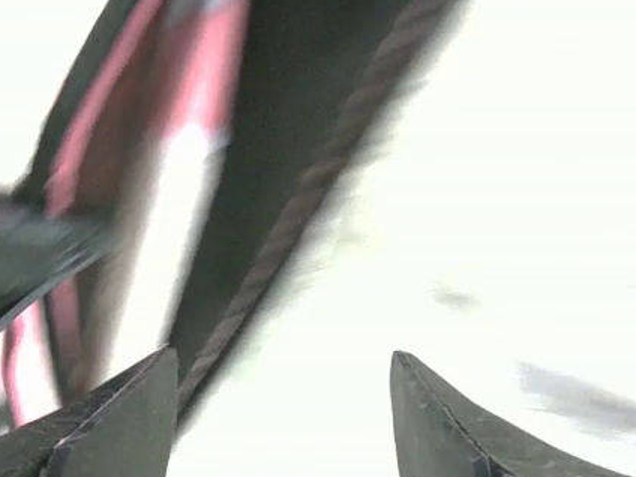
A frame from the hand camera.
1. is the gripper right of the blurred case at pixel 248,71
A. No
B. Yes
B
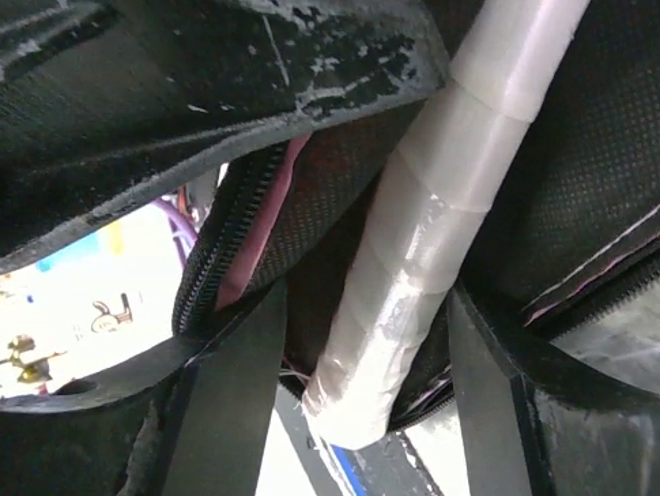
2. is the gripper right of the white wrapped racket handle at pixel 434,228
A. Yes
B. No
B
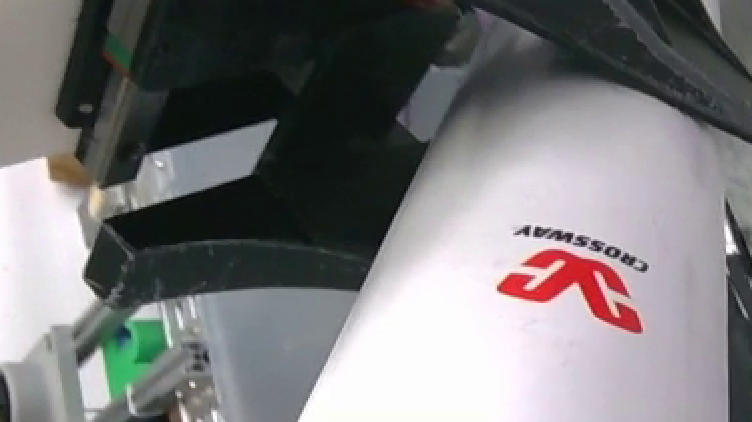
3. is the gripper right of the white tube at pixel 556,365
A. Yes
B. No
B
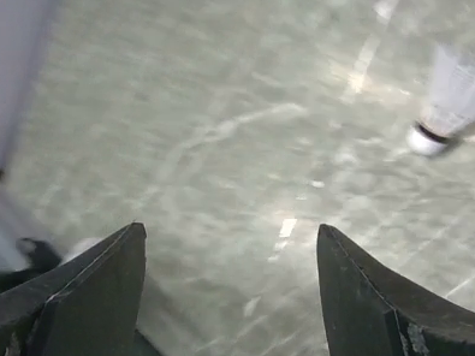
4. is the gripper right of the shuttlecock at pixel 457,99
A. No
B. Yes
A
